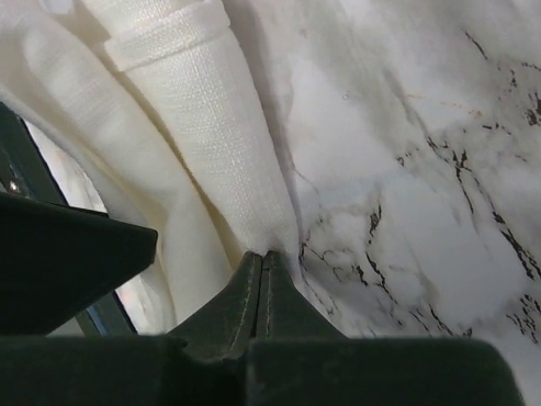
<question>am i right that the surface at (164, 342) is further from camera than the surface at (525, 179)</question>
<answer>no</answer>
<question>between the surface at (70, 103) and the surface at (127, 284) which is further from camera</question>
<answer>the surface at (127, 284)</answer>
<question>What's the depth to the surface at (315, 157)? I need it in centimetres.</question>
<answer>about 12.5 cm</answer>
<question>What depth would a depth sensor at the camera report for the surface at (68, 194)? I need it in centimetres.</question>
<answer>about 29.6 cm</answer>
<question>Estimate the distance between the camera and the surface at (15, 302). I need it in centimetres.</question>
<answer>about 11.9 cm</answer>
